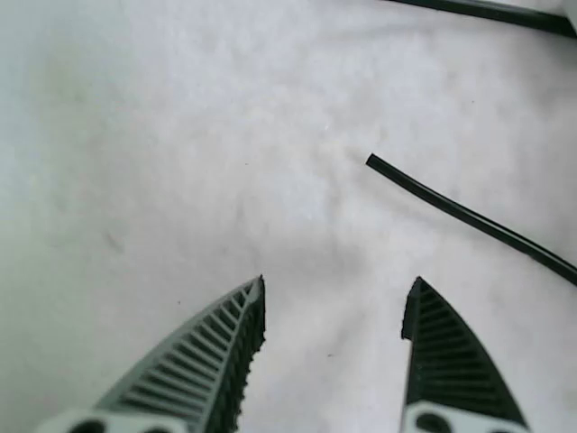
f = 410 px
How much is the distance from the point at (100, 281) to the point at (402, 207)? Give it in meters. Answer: 0.106 m
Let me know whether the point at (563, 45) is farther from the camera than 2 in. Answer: yep
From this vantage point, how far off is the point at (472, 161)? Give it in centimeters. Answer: 12.6 cm
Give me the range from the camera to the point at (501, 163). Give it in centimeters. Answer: 12.5 cm
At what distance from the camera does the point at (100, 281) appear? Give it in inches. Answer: 5.7 in
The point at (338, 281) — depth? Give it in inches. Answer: 5.3 in
